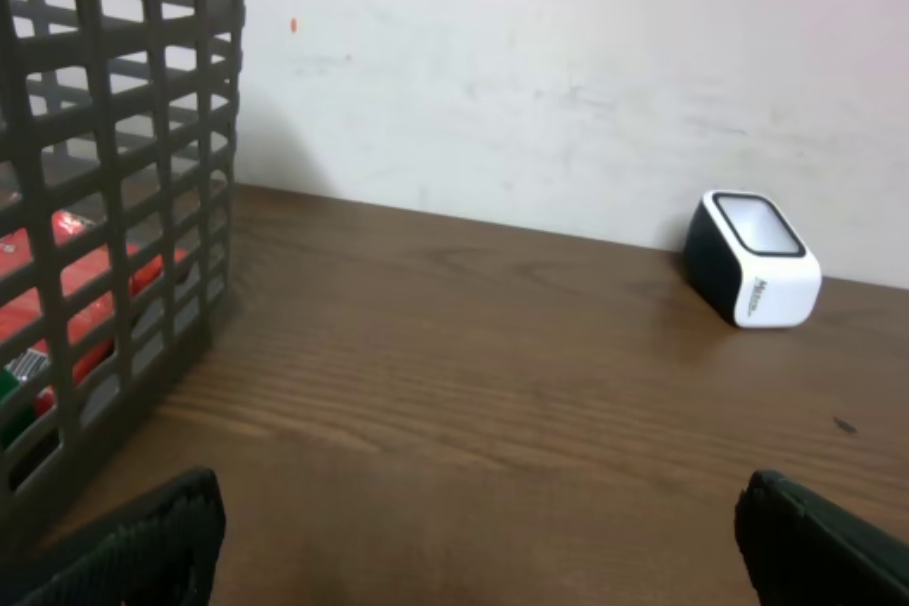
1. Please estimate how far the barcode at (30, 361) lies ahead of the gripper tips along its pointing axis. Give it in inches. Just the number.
4.1
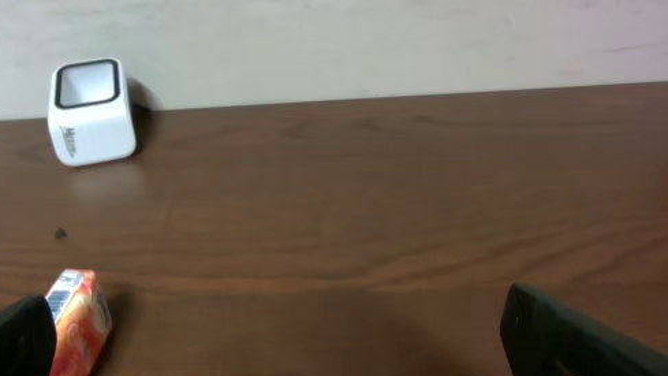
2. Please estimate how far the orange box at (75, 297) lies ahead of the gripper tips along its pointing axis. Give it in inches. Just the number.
5.1
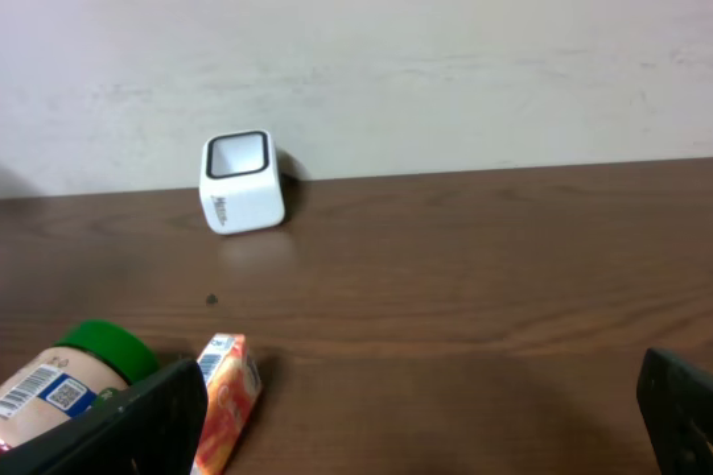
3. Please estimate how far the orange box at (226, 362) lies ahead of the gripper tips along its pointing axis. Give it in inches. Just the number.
5.1
